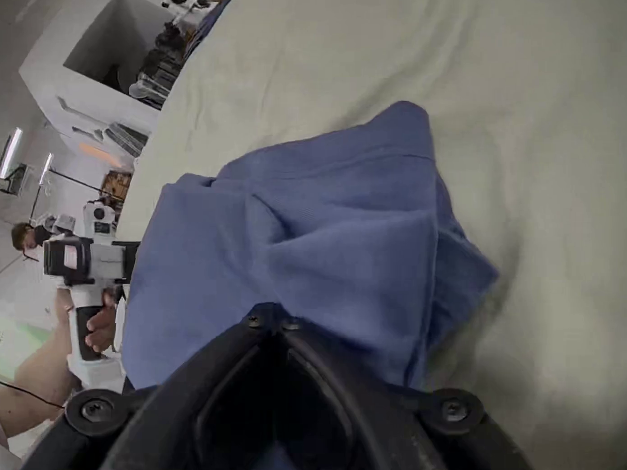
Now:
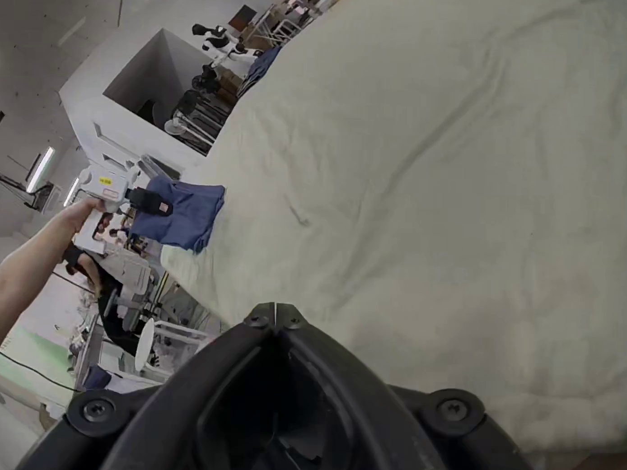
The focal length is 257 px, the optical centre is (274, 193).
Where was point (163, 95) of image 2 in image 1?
[128, 58]
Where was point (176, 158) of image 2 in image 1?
[143, 122]
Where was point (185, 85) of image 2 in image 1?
[149, 45]
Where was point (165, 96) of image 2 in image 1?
[130, 58]
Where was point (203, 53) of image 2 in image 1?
[164, 10]
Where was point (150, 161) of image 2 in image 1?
[118, 128]
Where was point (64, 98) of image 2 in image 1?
[25, 76]
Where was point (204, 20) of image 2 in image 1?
out of view
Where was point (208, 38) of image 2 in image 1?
out of view
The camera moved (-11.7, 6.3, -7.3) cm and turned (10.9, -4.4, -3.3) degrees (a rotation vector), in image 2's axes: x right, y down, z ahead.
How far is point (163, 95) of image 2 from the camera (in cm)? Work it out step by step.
In image 1: (128, 58)
Lens distortion: too large to triangulate
Depth ≈ 605.6 cm
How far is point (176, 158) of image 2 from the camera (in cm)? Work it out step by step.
In image 1: (143, 122)
Lens distortion: too large to triangulate
Depth ≈ 420.7 cm
